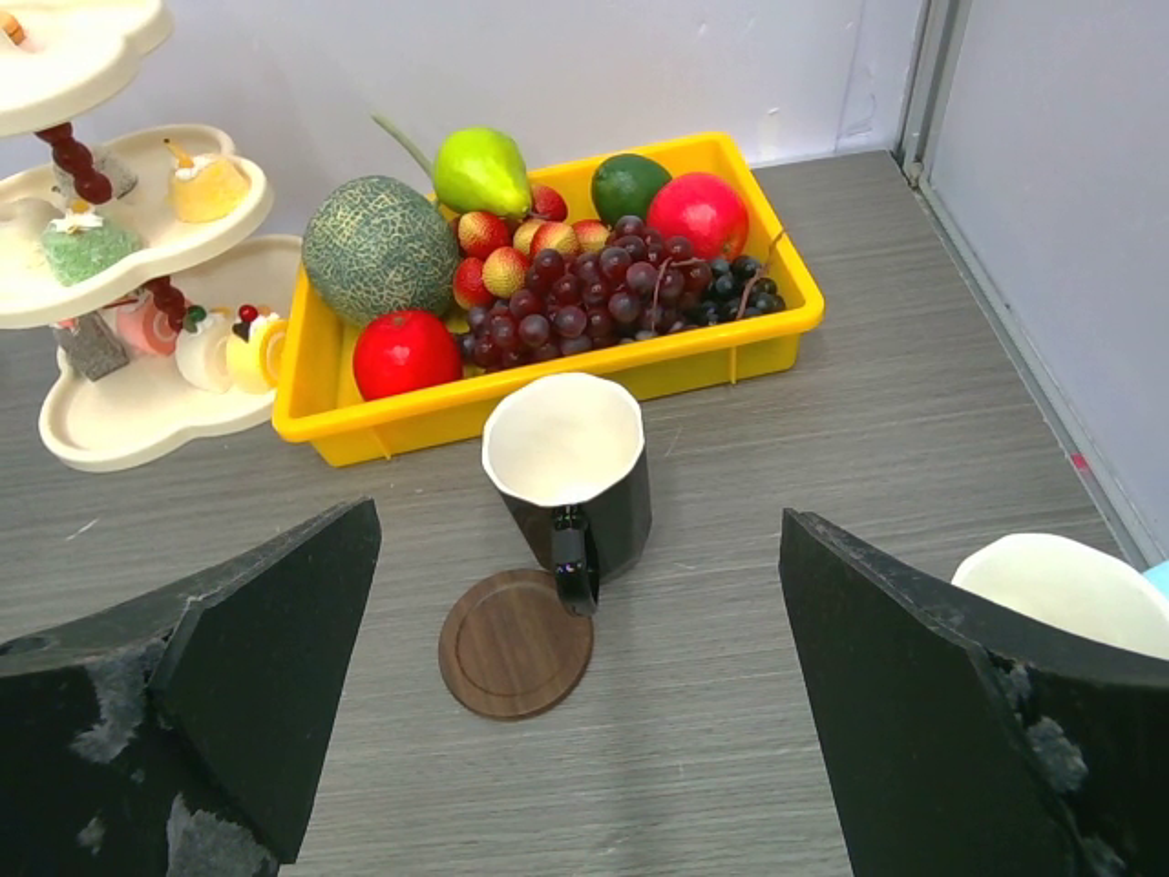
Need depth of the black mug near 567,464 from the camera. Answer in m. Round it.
around 0.38 metres
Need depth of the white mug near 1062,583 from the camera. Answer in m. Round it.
around 0.29 metres
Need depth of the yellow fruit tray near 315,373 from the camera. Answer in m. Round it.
around 0.53 metres
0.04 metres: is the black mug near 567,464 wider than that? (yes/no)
yes
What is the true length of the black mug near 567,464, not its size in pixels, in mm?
around 117 millimetres
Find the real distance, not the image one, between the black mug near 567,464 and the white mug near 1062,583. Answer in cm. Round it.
around 23 centimetres
